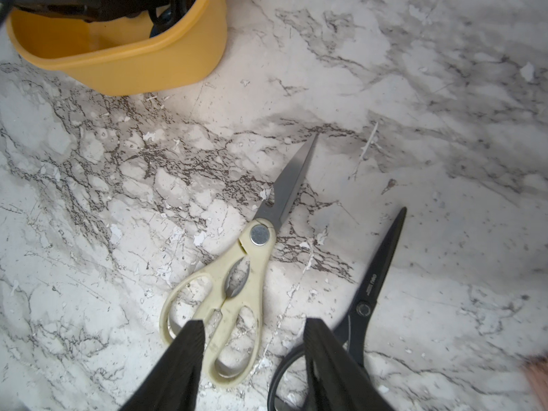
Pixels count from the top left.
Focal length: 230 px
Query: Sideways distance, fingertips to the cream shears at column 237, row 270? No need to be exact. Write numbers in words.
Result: Left by eight millimetres
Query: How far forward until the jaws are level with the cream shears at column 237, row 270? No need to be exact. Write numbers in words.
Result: Seventy-nine millimetres
